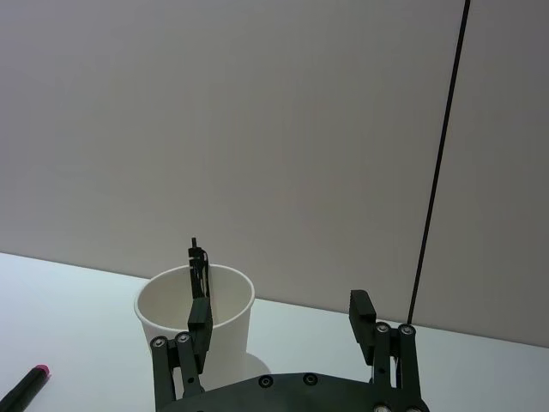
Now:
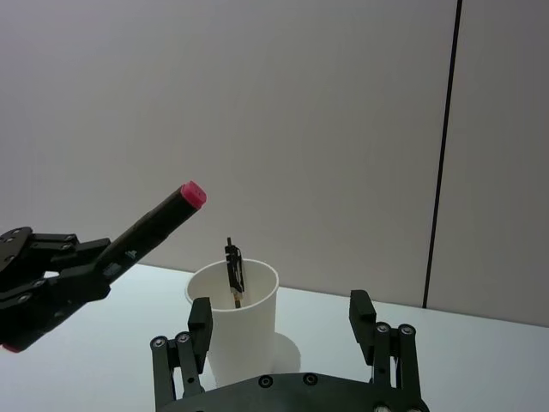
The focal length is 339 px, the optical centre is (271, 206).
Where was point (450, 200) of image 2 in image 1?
[446, 204]
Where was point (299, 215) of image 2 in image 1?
[276, 216]
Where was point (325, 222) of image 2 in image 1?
[305, 225]
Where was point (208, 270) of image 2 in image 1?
[166, 277]
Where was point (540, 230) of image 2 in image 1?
[540, 241]
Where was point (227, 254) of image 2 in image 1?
[191, 258]
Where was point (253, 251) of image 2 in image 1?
[220, 256]
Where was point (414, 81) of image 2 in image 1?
[416, 67]
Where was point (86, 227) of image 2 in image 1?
[20, 221]
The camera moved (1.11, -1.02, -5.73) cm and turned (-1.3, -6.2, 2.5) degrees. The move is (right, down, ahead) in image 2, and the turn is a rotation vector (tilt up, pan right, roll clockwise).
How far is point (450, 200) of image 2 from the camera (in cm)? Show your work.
Same point in image 1: (446, 204)
Lens distortion: small
Without the rotation = (446, 204) rotated by (1.3, 6.2, -2.5) degrees = (495, 187)
Disparity in x = 495 - 450 = 45 px
Pixels from centre = 495 - 271 = 224 px
Depth = (focal length * move right - pixels from centre * move ahead) / disparity = (339 * 1.11 - 224 * (-5.73)) / 45 = (376.29 - (-1283.52)) / 45 = 1659.81 / 45 = 36.9 cm
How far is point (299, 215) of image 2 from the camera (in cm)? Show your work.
Same point in image 1: (276, 216)
Lens distortion: small
Without the rotation = (276, 216) rotated by (1.3, 6.2, -2.5) degrees = (313, 207)
Disparity in x = 313 - 299 = 14 px
Pixels from centre = 313 - 271 = 42 px
Depth = (focal length * move right - pixels from centre * move ahead) / disparity = (339 * 1.11 - 42 * (-5.73)) / 14 = (376.29 - (-240.66)) / 14 = 616.95 / 14 = 44.1 cm
